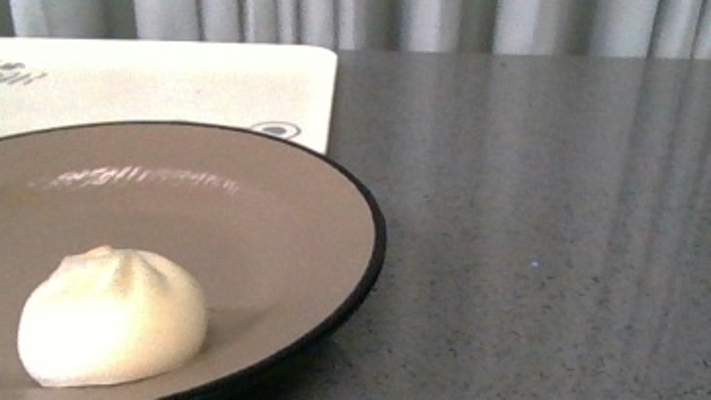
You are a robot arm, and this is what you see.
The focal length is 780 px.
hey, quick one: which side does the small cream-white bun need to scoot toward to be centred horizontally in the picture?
right
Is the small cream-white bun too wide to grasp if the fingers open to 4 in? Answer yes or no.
no
